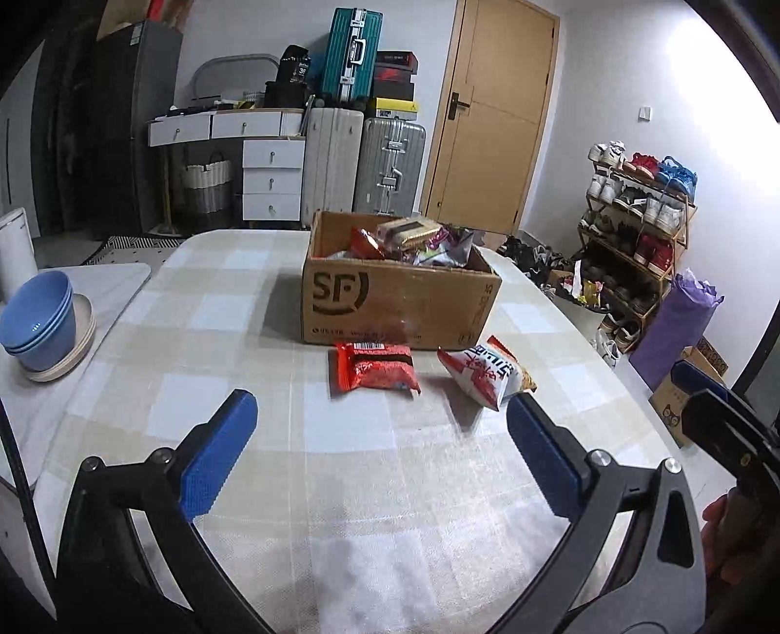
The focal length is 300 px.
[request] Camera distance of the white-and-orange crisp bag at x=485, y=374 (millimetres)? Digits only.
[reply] 268
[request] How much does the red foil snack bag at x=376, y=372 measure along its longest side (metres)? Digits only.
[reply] 0.085
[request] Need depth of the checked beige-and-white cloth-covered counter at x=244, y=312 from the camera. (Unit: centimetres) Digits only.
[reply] 34.6
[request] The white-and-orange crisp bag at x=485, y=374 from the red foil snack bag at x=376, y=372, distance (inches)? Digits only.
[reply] 4.2
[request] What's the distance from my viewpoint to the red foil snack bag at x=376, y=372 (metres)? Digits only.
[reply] 0.286
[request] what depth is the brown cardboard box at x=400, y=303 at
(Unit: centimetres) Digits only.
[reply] 30.6
